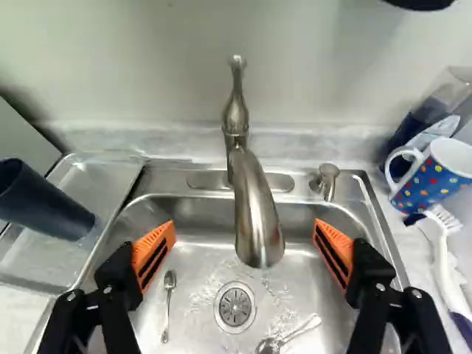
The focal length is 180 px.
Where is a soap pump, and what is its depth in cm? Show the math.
Position in the image: (327, 179)
Edges: (318, 194), (336, 167)
Apparent size = √((336 − 318)² + (194 − 167)²) = 32 px
Actual size ≈ 7.3 cm
Distance from the camera = focal length × actual size ÷ apparent size = 180 × 7.3 ÷ 32 = 41.1 cm
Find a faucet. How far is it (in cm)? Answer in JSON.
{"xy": [258, 213], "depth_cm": 16.8}
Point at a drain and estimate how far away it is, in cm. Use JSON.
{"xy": [234, 306], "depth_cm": 46.9}
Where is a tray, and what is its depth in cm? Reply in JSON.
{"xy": [95, 178], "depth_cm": 46.0}
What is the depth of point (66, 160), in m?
0.467
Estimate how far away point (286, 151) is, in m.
0.450
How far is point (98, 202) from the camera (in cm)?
41.4
